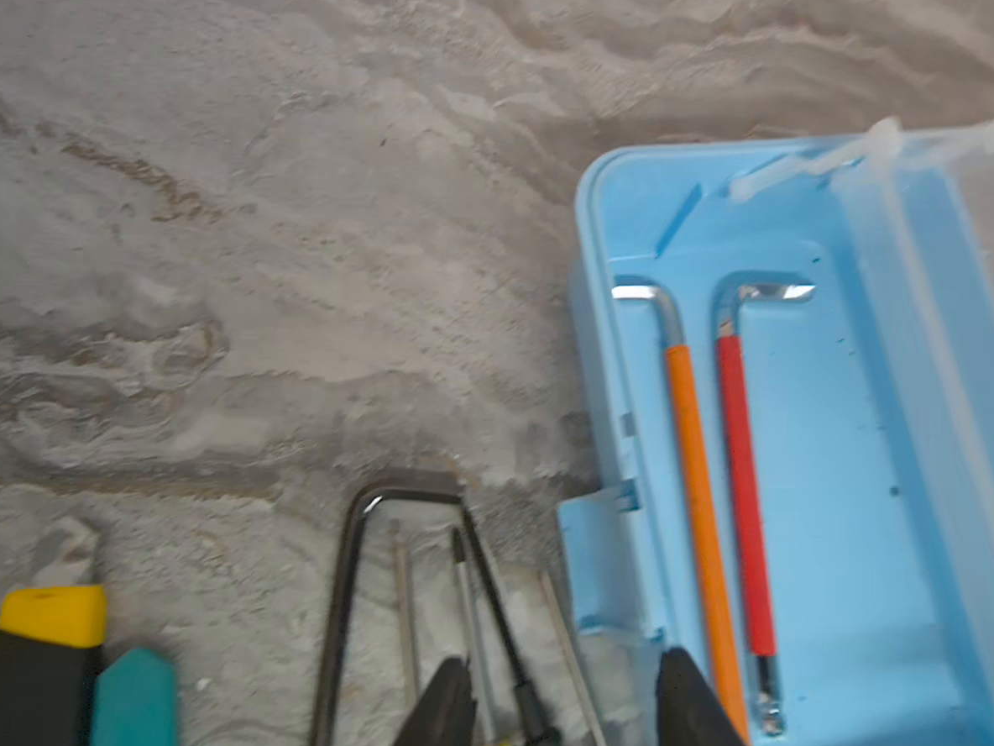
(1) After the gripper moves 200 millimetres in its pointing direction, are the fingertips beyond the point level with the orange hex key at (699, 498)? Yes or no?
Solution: yes
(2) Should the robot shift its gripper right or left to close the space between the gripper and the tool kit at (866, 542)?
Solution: right
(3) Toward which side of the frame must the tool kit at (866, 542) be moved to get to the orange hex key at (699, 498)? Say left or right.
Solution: left
